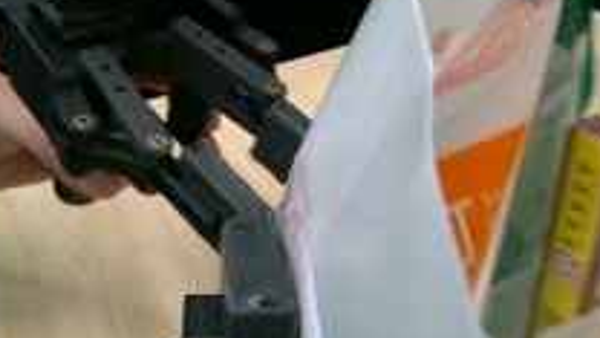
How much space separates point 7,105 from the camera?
0.233 metres

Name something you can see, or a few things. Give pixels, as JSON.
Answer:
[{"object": "white film", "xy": [382, 299]}]

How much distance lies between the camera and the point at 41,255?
378mm

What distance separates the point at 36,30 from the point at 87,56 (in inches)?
0.73

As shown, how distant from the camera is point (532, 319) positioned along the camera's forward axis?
0.808 ft

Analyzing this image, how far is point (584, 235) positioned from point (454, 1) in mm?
140

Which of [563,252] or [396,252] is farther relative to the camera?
[563,252]

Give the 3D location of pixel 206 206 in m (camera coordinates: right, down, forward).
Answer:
(-0.028, 0.011, 0.183)

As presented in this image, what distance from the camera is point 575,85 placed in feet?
0.709

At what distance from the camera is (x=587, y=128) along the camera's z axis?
20.5 centimetres

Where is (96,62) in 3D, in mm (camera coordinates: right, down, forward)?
(-67, -35, 201)

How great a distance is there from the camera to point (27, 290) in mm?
349

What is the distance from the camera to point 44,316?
1.080ft

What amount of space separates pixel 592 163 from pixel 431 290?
0.526ft

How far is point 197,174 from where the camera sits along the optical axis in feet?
0.589

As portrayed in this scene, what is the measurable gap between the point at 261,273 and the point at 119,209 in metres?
0.352
